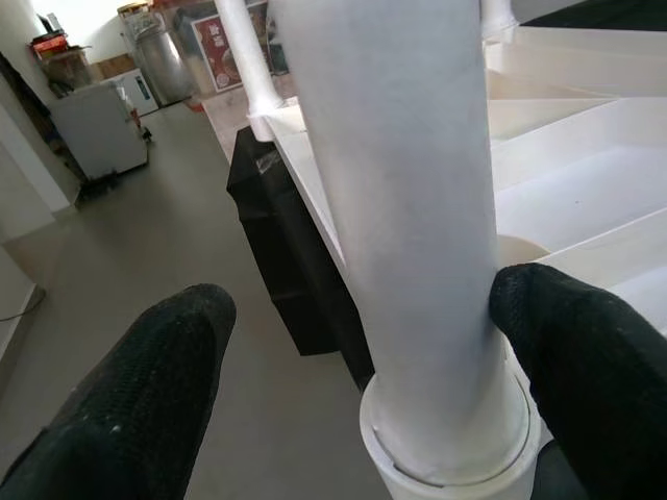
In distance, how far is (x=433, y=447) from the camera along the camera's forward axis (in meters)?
0.107

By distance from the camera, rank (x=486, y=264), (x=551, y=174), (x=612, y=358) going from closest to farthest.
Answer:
(x=612, y=358), (x=486, y=264), (x=551, y=174)

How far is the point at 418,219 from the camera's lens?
0.264 feet

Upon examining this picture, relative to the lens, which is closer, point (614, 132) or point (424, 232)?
point (424, 232)

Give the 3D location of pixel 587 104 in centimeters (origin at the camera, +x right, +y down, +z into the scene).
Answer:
(17.9, -10.6, 30.7)

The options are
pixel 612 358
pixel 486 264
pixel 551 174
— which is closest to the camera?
pixel 612 358

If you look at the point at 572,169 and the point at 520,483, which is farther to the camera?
the point at 572,169

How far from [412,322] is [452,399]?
0.024 meters

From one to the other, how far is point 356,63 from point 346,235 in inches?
1.36

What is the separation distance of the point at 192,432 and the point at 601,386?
0.067m

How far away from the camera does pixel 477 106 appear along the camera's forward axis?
0.077 meters

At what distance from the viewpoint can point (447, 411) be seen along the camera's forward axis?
101mm

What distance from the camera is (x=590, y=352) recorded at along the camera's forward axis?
0.068 m

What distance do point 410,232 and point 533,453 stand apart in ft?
0.231

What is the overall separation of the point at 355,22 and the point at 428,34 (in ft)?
0.039

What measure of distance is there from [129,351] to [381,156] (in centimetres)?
5.3

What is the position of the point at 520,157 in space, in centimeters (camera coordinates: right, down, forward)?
(12.1, -6.3, 28.4)

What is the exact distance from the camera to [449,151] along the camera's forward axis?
0.076 metres

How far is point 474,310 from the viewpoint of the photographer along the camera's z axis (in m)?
0.092

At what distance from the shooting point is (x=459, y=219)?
0.083 metres

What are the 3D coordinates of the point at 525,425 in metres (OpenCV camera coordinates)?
(0.049, 0.045, 0.111)

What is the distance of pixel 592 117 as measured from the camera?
286 millimetres

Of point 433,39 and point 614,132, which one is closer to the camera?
point 433,39
